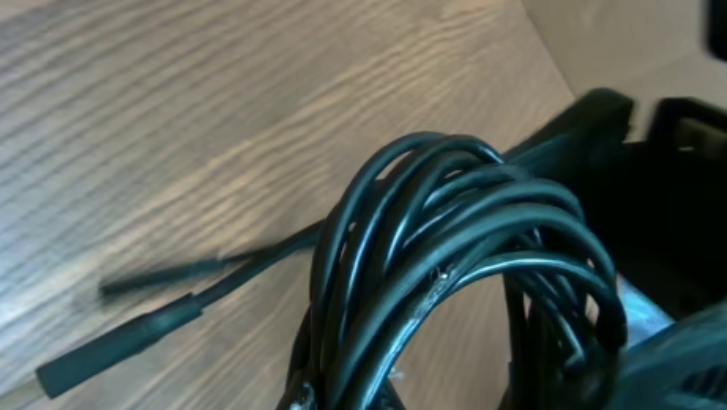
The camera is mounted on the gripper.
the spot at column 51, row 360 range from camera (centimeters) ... 21.5
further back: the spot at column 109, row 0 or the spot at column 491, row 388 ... spot at column 491, row 388
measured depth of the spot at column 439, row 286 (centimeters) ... 9.9
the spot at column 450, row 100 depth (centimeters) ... 52.2
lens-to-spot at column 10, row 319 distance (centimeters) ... 20.9
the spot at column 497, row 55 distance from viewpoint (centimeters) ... 63.5
